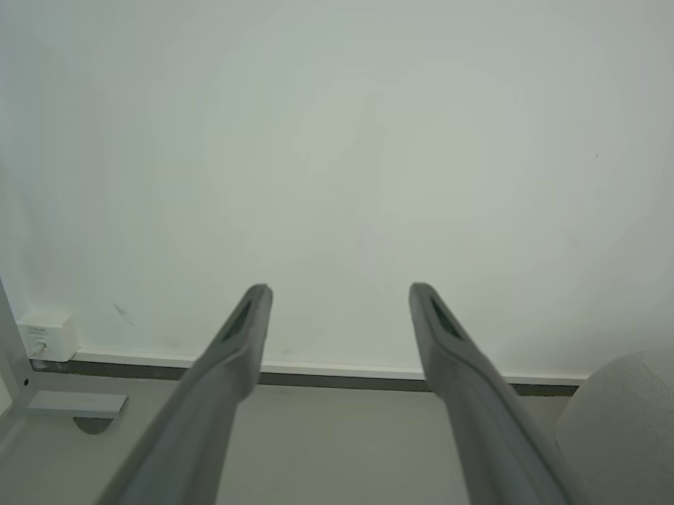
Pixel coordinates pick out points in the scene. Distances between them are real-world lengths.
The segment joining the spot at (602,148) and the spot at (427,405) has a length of 25.1 in.
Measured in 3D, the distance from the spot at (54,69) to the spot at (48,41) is 1.5 in.
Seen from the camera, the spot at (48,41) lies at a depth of 19.2 in.
